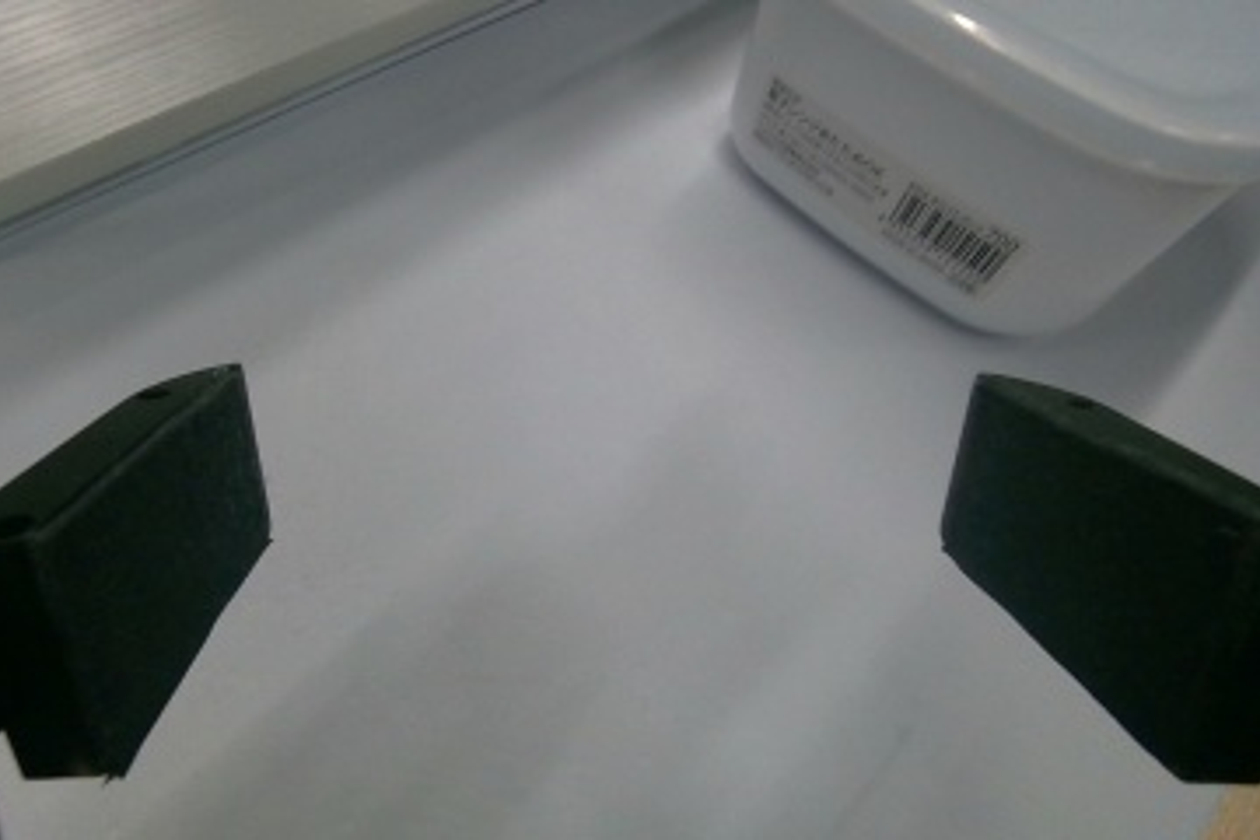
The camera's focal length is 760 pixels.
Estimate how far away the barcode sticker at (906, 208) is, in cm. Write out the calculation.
Physical span: about 6.9 cm
Opposite edges: (760, 111), (1002, 272)
Apparent span = sqrt((1002 - 760)^2 + (272 - 111)^2) = 291 px
Depth = focal length * physical span / apparent span = 760 * 6.9 / 291 = 18.0 cm
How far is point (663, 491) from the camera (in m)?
0.158
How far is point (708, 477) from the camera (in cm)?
16.0
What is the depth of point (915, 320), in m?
0.189
